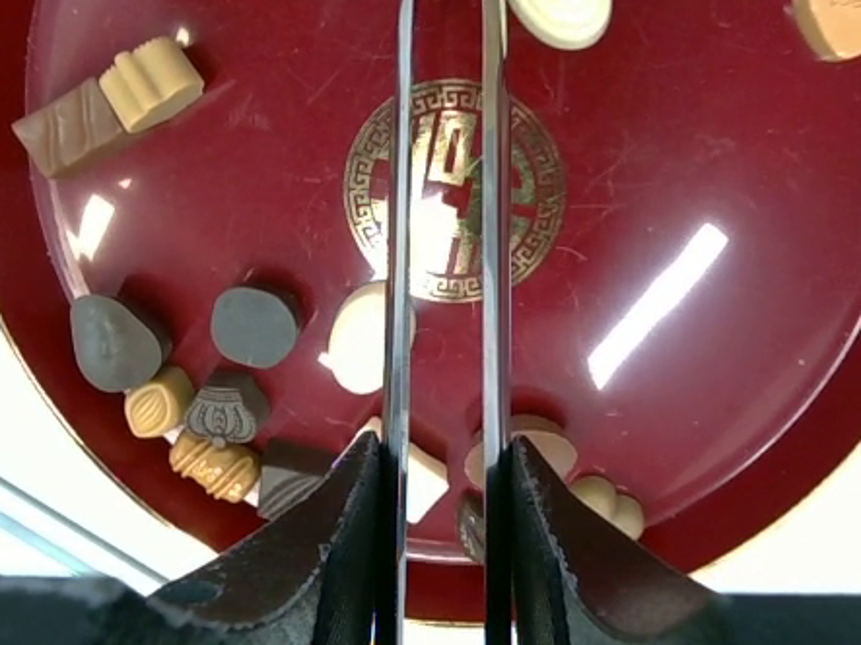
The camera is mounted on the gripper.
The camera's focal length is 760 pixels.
- Is the pixel column number of the chocolate at x=148, y=84 lower than that of the image's centre column? Return JSON.
- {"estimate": "yes"}
- Which side of the image, right or left, is farther from the chocolate at x=148, y=84? Return JSON.
- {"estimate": "right"}
